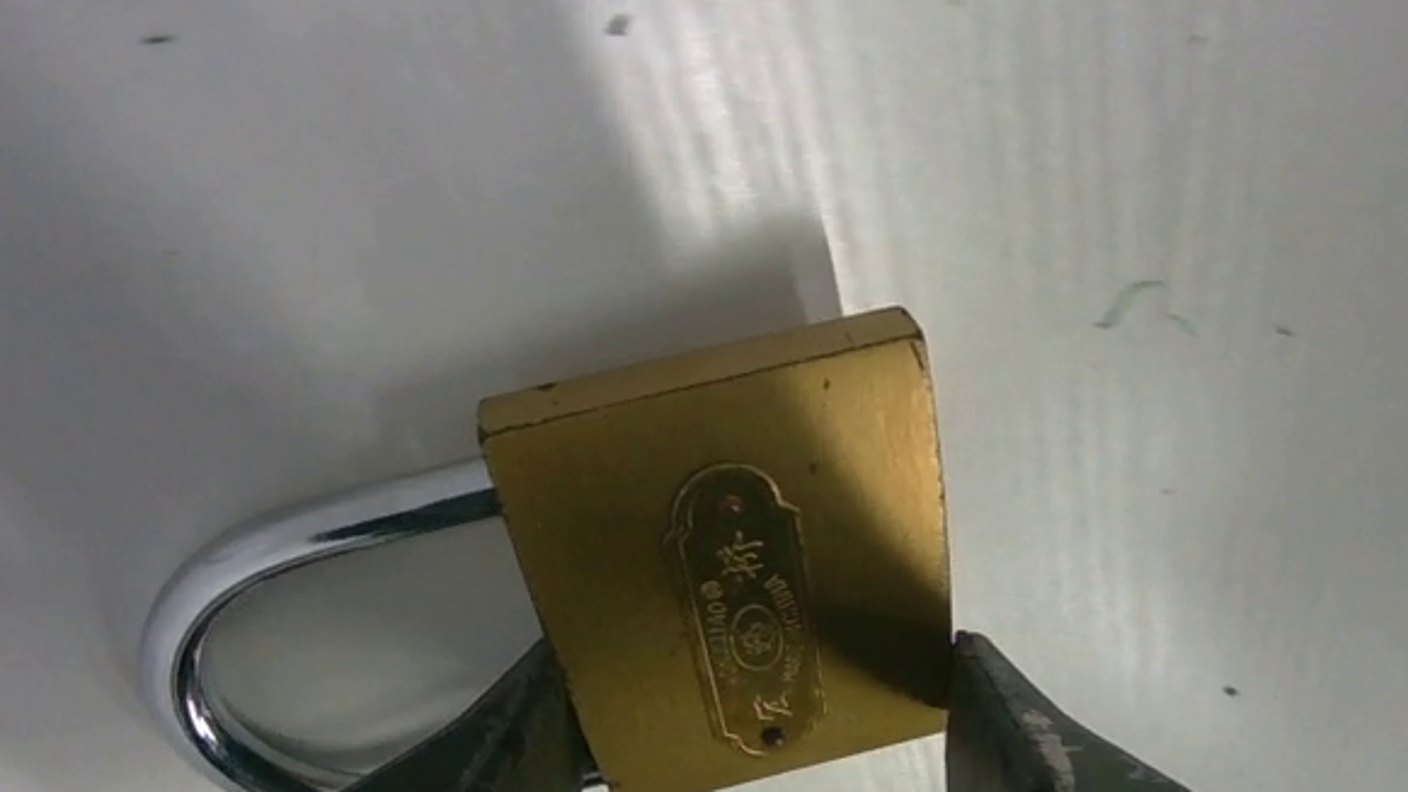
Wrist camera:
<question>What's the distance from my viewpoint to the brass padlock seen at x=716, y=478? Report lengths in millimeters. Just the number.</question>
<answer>117</answer>
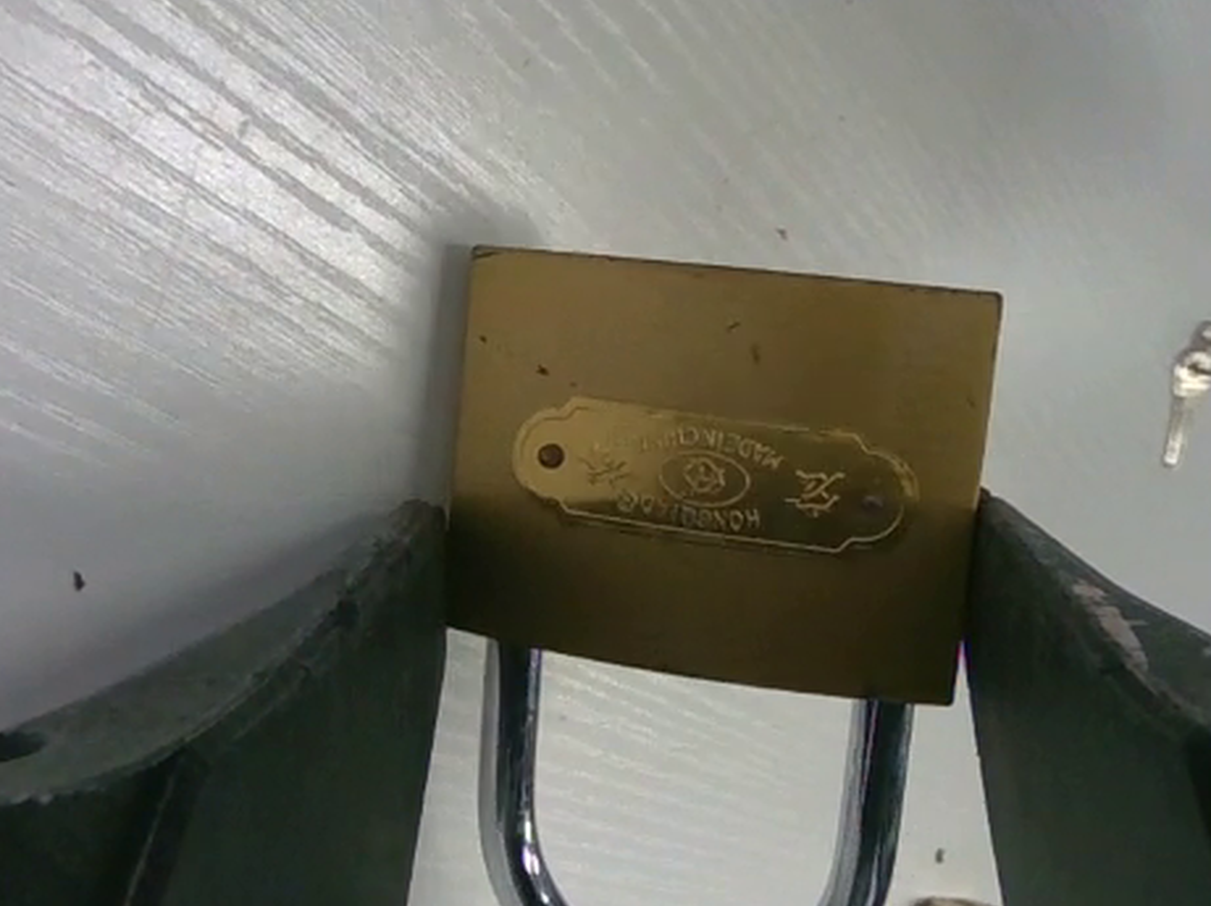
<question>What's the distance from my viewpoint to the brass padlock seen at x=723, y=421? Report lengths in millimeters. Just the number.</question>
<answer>137</answer>
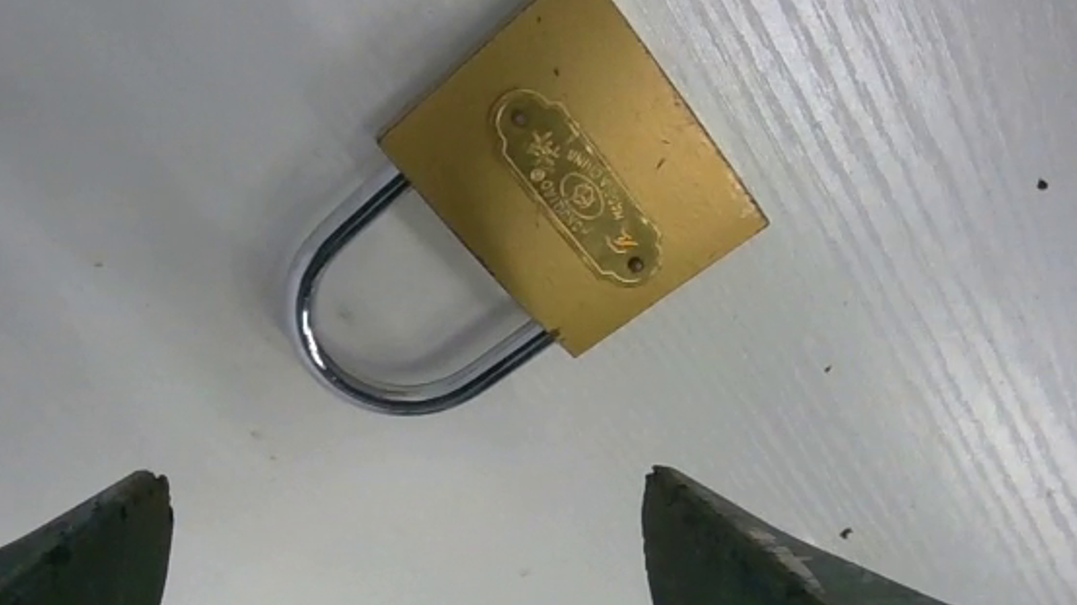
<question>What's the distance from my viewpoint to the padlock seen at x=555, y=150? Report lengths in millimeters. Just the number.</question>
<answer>162</answer>
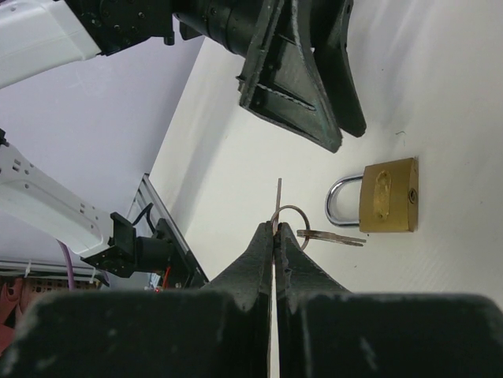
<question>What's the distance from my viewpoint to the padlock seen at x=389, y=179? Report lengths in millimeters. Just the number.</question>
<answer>309</answer>
